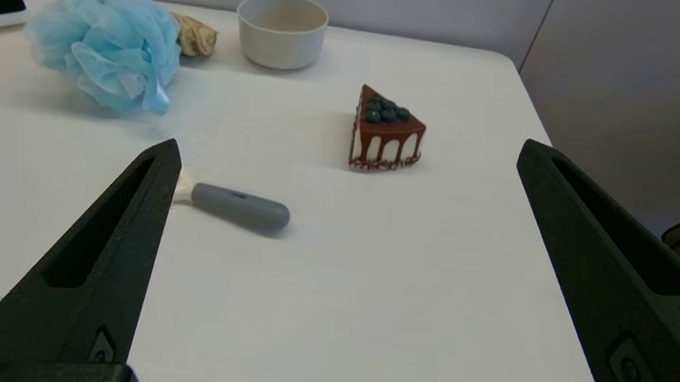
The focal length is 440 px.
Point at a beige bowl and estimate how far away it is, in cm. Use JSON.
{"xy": [282, 20], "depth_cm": 61.8}
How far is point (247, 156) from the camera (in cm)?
45.5
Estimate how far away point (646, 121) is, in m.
0.730
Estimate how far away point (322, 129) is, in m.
0.501
